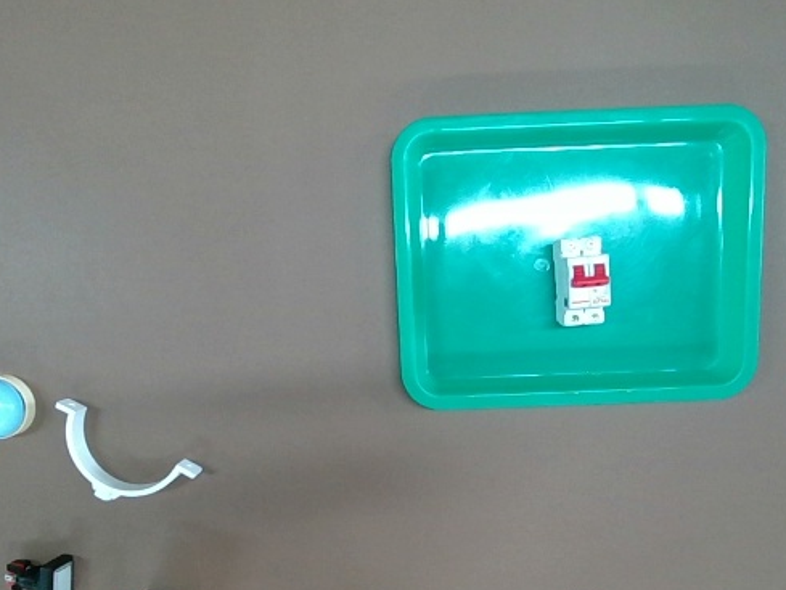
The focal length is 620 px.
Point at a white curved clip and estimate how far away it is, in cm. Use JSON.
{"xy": [106, 484], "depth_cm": 61.8}
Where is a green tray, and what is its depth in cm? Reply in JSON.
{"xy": [667, 182], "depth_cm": 57.6}
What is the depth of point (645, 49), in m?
0.558
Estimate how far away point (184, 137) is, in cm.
58.0
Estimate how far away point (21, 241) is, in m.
0.599
